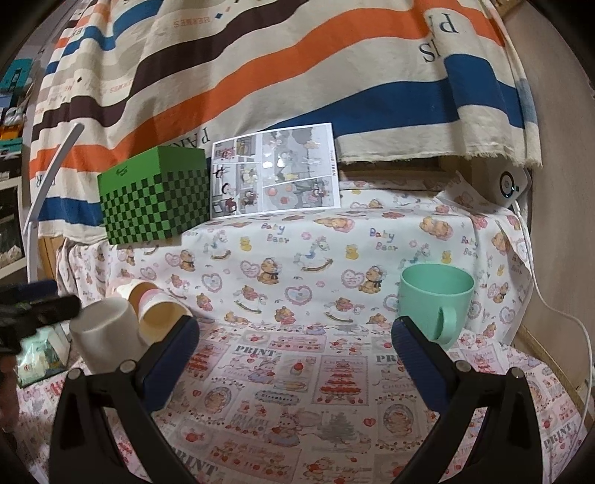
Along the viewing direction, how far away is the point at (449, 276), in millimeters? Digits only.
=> 243
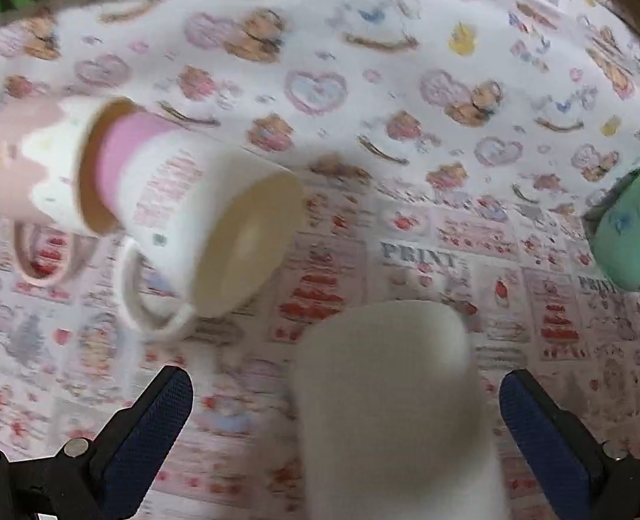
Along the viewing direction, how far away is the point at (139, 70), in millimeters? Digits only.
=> 172
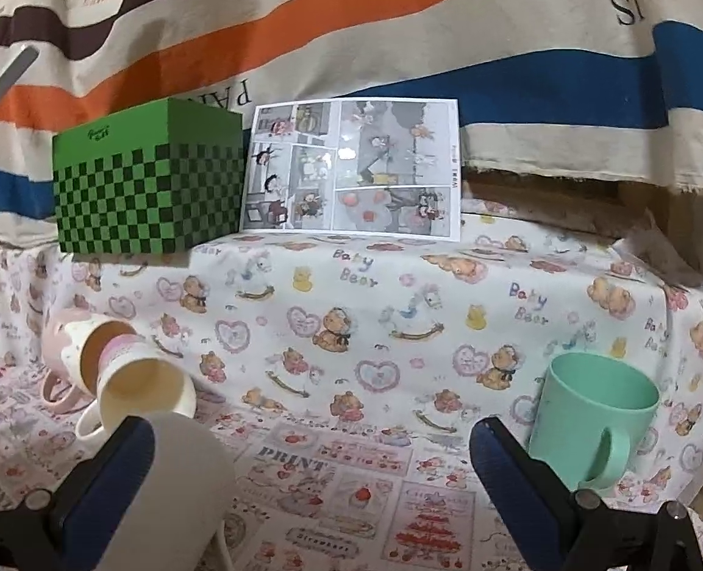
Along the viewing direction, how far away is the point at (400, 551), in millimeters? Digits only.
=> 175
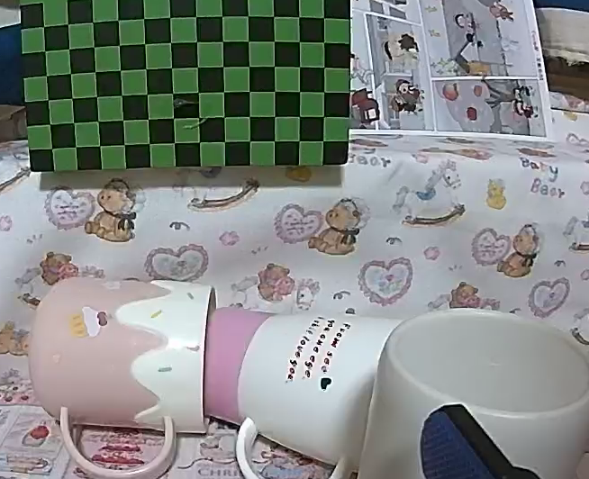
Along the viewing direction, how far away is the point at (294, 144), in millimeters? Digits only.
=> 292
